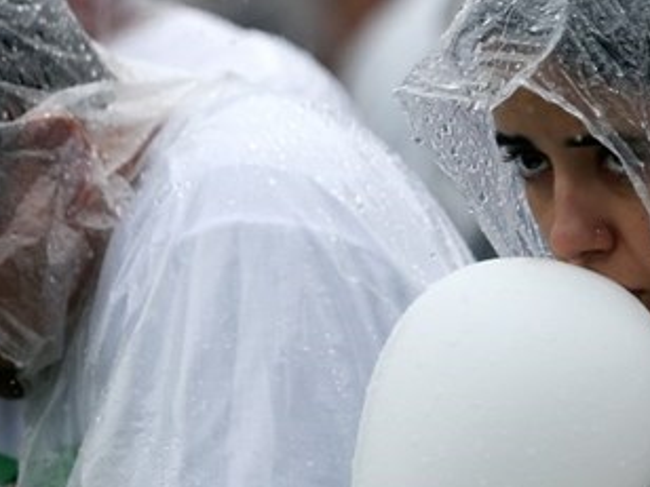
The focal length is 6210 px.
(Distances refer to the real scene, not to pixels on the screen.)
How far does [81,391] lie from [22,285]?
16 centimetres

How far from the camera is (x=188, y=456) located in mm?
5502

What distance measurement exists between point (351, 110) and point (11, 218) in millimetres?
1436

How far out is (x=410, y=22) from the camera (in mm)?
10293

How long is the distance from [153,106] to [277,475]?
669 mm

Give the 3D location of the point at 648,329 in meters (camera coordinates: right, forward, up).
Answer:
(0.23, 4.47, -0.06)

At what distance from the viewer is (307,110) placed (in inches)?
240

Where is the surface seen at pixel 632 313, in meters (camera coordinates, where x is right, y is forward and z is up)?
(0.22, 4.48, -0.05)

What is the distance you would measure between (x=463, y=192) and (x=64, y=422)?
0.85m

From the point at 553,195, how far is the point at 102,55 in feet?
4.77

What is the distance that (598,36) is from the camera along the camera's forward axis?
4.53 metres

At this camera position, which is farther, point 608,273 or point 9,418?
point 9,418

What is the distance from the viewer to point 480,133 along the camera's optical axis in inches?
202

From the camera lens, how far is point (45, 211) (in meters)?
5.79

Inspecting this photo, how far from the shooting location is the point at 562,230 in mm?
4642

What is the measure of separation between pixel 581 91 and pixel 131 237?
1331mm

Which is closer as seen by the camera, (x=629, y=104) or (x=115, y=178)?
(x=629, y=104)

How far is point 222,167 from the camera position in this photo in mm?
5805

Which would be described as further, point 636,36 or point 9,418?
point 9,418

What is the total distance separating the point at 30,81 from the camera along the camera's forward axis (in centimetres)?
579

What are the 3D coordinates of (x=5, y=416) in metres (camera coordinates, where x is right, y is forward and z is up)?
(-0.32, 6.22, -0.17)
